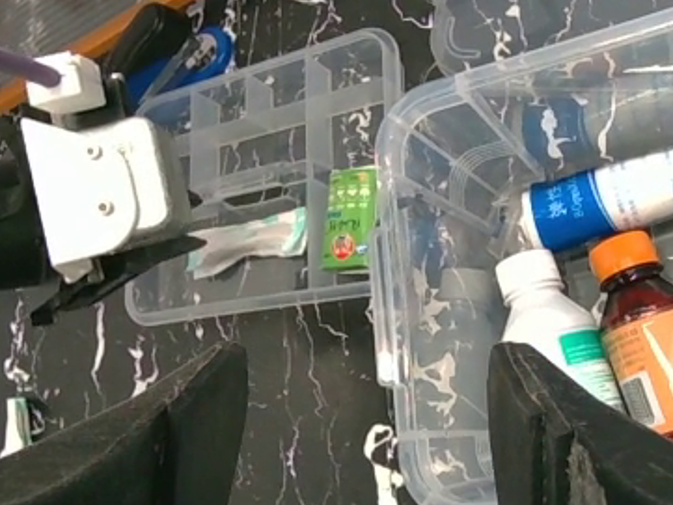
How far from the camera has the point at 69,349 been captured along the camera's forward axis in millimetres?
550

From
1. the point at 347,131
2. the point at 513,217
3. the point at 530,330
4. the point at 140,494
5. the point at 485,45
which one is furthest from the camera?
the point at 347,131

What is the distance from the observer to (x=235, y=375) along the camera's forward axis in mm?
140

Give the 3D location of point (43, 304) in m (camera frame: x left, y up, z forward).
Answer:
(0.137, -0.025, 0.358)

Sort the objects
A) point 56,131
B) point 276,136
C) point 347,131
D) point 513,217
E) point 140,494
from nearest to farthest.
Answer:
1. point 140,494
2. point 56,131
3. point 513,217
4. point 347,131
5. point 276,136

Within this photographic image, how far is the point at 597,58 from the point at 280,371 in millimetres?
267

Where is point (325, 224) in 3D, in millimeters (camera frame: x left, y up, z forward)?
(6, 17, 451)

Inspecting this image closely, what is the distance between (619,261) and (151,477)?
27.0 centimetres

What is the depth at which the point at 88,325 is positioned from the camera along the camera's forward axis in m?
0.543

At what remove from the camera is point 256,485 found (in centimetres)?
43.9

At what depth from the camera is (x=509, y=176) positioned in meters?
0.355

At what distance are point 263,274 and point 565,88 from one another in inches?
9.56

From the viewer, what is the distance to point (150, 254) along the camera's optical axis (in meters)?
0.322

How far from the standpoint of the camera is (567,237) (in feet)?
1.114

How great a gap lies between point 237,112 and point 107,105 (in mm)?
247

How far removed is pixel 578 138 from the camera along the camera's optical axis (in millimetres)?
323

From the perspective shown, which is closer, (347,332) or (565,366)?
(565,366)

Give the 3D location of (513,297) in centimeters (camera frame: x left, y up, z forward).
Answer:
(-8.4, -2.1, 34.0)

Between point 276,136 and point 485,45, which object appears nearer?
point 485,45

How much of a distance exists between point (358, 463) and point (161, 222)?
0.684 ft

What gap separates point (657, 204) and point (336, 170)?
7.80 inches

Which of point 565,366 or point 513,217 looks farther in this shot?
point 513,217

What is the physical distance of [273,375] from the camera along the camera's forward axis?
0.448 m
